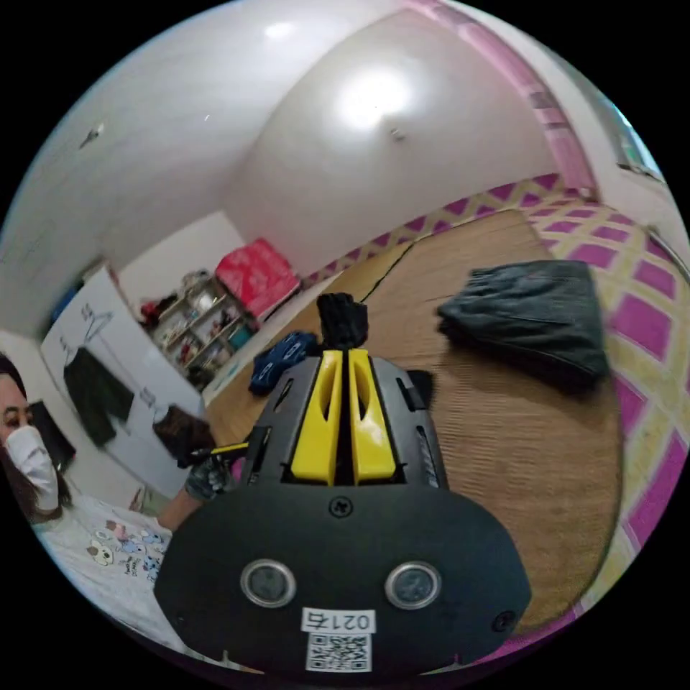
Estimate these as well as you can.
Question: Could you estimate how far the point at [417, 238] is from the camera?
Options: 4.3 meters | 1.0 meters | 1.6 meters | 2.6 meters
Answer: 1.6 meters

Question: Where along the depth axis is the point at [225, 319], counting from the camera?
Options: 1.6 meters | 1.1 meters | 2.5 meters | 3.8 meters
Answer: 2.5 meters

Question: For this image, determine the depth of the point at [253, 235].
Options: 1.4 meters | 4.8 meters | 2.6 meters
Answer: 2.6 meters

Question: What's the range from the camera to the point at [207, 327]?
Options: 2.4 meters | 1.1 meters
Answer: 2.4 meters

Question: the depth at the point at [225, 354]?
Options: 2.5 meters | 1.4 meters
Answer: 2.5 meters

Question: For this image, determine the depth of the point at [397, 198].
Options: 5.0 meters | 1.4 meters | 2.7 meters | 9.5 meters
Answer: 1.4 meters

